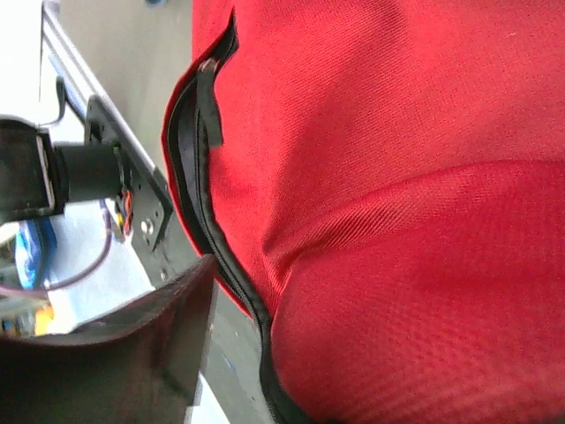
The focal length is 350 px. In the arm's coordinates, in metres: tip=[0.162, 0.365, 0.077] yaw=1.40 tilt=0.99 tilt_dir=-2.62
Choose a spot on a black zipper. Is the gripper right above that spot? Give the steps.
Black zipper: at (199, 203)
Going straight down, the gripper lands at: (288, 257)
Gap right in the image: about -0.071 m
Gap up in the image: about 0.016 m
Image right, in the arm's axes = (cos(yaw), sin(yaw)) = (cos(1.40), sin(1.40)) = (0.170, 0.985)
Image up, in the arm's axes = (-sin(yaw), cos(yaw)) = (-0.985, 0.170)
Move = gap right * image right + gap up * image up = -0.071 * (0.170, 0.985) + 0.016 * (-0.985, 0.170) = (-0.028, -0.067) m
Goal = tip + move = (0.162, 0.365) + (-0.028, -0.067) = (0.134, 0.298) m
Distance to move = sqrt((-0.028)^2 + (-0.067)^2) = 0.073 m
Lined up (within 0.02 m)? 0.073 >= 0.02, so no
